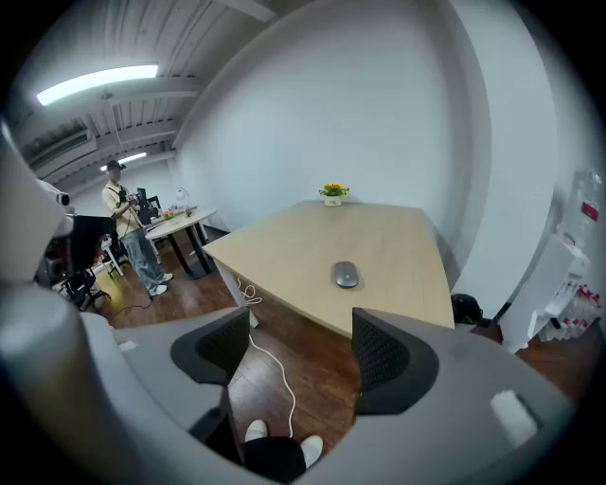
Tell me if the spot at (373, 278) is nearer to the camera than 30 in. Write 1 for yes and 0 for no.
1

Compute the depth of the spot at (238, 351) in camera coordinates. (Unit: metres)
0.068 m

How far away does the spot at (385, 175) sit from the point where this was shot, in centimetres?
88.2 cm

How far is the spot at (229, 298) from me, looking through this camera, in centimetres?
131.7 cm

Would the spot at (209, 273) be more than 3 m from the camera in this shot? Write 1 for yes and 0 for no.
0

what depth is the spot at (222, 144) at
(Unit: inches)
66.7 in

